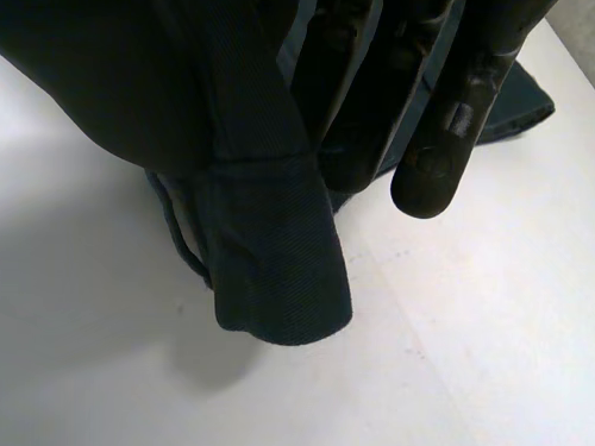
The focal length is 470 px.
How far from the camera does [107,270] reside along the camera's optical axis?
0.162m

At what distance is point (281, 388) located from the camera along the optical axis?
178mm

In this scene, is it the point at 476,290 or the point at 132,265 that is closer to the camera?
the point at 132,265

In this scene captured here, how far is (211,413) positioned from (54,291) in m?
0.066

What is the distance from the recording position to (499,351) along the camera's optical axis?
0.253m

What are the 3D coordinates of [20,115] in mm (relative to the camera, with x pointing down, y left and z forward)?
(-40, 103, 169)

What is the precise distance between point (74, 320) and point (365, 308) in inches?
4.81

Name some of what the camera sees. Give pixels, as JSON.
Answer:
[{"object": "hem", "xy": [273, 268]}]

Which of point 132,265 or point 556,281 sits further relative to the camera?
point 556,281

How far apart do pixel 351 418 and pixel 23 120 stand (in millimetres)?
170

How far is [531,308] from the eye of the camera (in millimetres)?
286

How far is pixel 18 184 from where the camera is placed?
15.8cm

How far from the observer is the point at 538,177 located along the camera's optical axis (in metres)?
0.376

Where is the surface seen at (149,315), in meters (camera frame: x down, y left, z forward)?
(0.032, 0.052, 0.163)

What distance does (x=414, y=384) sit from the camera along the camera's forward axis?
0.213 metres

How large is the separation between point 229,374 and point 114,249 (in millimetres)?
61

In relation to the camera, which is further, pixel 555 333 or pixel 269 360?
pixel 555 333

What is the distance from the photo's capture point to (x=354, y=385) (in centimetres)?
19.6
